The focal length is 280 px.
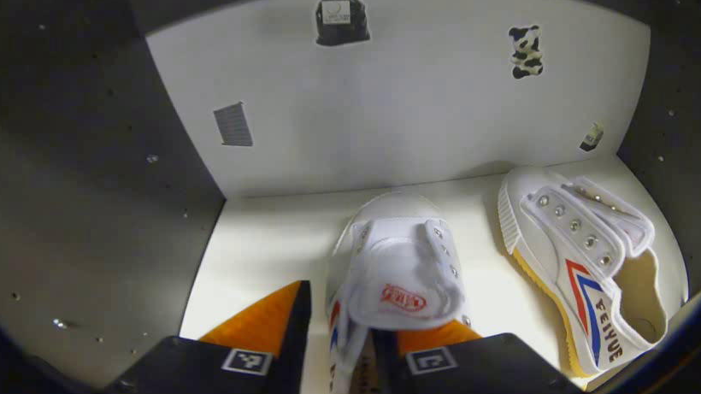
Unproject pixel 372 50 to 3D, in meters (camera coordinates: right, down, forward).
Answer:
(0.016, -0.109, 0.156)

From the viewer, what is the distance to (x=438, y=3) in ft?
0.41

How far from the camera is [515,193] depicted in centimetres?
19.2

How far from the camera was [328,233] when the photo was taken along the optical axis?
23.5cm

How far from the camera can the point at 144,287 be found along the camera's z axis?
0.461ft

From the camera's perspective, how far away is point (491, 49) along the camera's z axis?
0.15m

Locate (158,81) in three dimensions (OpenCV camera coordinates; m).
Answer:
(-0.151, -0.096, 0.156)

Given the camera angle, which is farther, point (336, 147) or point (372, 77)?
point (336, 147)

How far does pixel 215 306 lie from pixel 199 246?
66mm

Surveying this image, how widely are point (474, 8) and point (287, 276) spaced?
0.26 m

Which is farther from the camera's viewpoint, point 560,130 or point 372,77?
point 560,130

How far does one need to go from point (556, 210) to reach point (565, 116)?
129 mm

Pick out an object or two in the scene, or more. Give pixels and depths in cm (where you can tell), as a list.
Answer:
- shelf (269, 243): 23.2 cm
- cabinet (73, 189)

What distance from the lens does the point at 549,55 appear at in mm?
148

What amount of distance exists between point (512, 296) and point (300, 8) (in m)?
0.27

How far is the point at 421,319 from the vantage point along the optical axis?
0.10 metres

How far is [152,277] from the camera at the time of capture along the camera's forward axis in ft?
0.50

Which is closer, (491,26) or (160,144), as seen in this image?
(491,26)
